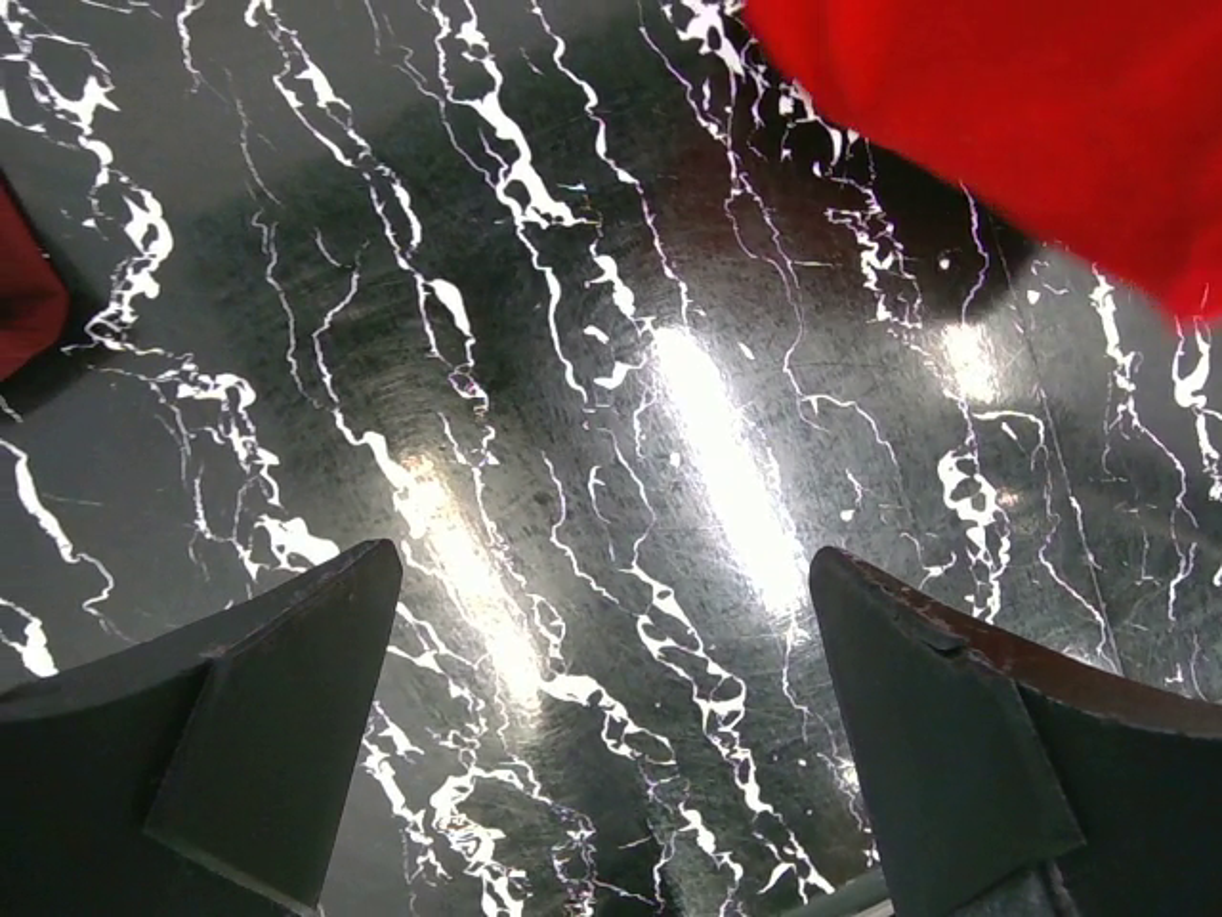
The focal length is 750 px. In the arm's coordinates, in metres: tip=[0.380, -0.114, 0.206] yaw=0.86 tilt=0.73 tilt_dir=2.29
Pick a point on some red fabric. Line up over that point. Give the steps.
Red fabric: at (31, 291)
Spot straight below the gripper: (553, 444)
Error right in the picture ≈ -0.209 m
Error up in the picture ≈ 0.062 m
Picture right, in the arm's axes = (cos(yaw), sin(yaw)) = (cos(0.86), sin(0.86)) = (0.652, 0.758)
Picture up, in the arm's axes = (-sin(yaw), cos(yaw)) = (-0.758, 0.652)
Move = error right * picture right + error up * picture up = -0.209 * (0.652, 0.758) + 0.062 * (-0.758, 0.652) = (-0.183, -0.118) m
New position = tip + move = (0.380, -0.114) + (-0.183, -0.118) = (0.197, -0.232) m
Distance to move = sqrt((-0.183)^2 + (-0.118)^2) = 0.218 m
Lined up already (within 0.02 m)? 0.218 >= 0.02, so no
